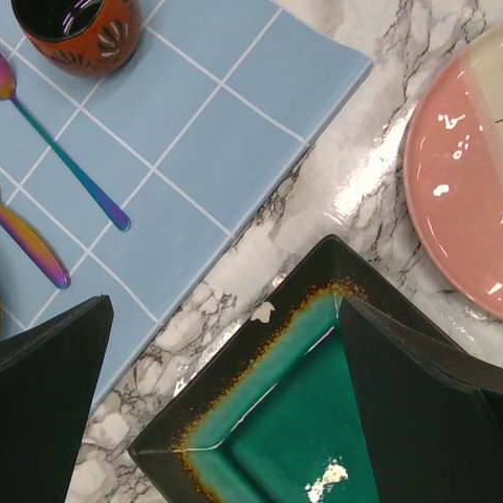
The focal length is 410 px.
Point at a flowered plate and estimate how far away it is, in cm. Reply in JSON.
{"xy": [488, 154], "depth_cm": 26.5}
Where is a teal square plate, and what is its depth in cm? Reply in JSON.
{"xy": [263, 429], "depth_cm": 27.7}
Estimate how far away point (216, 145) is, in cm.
30.3
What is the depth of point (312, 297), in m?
0.269
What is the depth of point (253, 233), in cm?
29.7
